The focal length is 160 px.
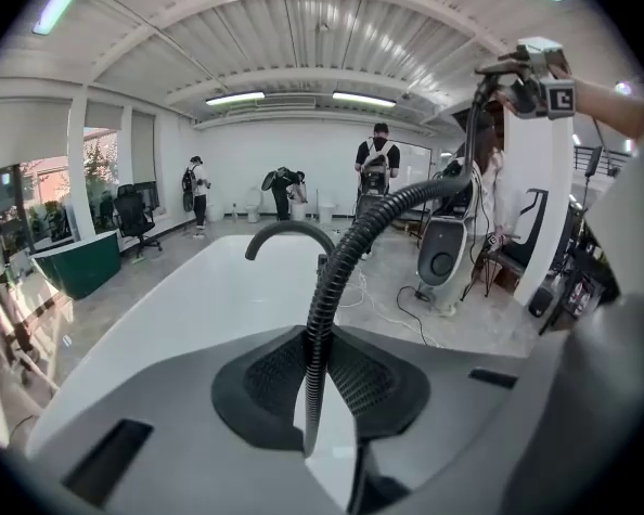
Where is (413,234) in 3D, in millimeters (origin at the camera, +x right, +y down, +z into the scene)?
(1941, -464, 3216)

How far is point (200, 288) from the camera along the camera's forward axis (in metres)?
0.778

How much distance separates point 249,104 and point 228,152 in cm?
130.8

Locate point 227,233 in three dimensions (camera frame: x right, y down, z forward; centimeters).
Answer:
(-186.0, -45.6, 290.5)

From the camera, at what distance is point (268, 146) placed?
133.33 inches

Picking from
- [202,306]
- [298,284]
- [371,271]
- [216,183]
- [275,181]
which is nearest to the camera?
[202,306]

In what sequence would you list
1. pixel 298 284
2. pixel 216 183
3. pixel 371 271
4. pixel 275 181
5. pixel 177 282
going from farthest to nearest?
pixel 216 183
pixel 275 181
pixel 371 271
pixel 298 284
pixel 177 282

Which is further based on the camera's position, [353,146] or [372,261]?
[353,146]

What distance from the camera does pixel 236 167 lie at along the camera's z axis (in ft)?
11.554

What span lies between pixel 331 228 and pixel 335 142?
217.5 cm

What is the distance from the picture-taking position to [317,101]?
2849 mm

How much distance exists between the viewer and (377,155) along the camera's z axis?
5.092 ft

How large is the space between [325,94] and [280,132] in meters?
1.478

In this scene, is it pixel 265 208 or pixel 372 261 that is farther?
pixel 265 208

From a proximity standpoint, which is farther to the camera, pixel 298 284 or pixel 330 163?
pixel 330 163

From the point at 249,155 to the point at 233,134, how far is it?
71.9 centimetres

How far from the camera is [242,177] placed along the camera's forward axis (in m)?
3.648

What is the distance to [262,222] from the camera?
360.9 centimetres

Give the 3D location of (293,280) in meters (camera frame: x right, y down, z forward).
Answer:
(-0.204, 0.164, 1.152)

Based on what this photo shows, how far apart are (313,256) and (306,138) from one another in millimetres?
3648

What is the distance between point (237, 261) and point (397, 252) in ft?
7.288

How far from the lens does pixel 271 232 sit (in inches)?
12.49

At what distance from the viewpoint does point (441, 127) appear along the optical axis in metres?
2.830
